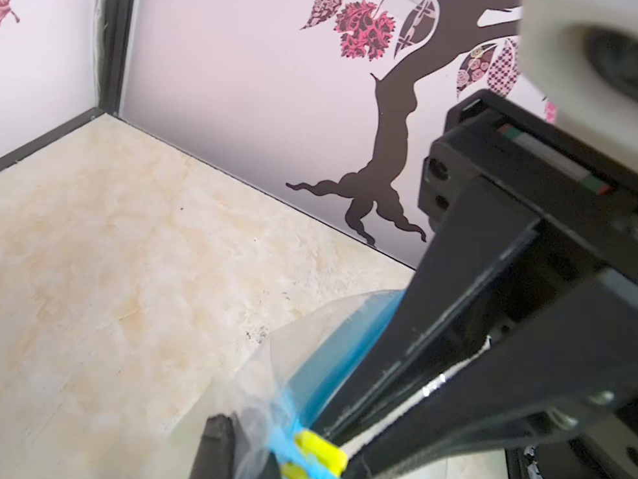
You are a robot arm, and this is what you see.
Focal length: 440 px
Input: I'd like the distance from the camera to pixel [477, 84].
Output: 651 millimeters
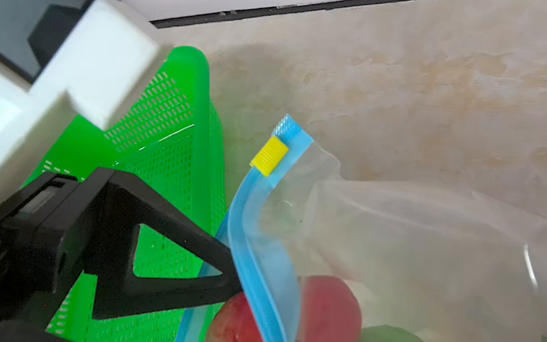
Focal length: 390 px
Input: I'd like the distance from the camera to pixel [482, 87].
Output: 359 millimeters
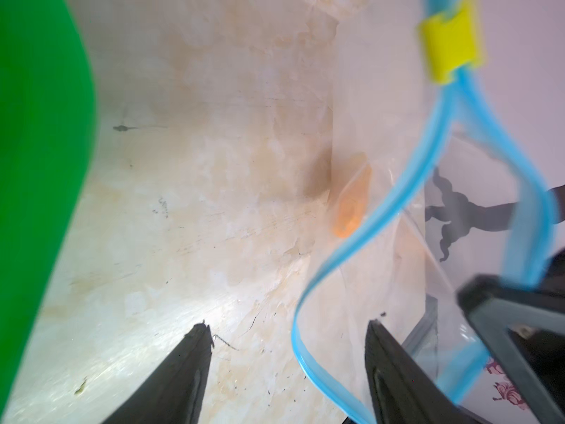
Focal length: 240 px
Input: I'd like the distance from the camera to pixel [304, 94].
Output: 273 millimeters
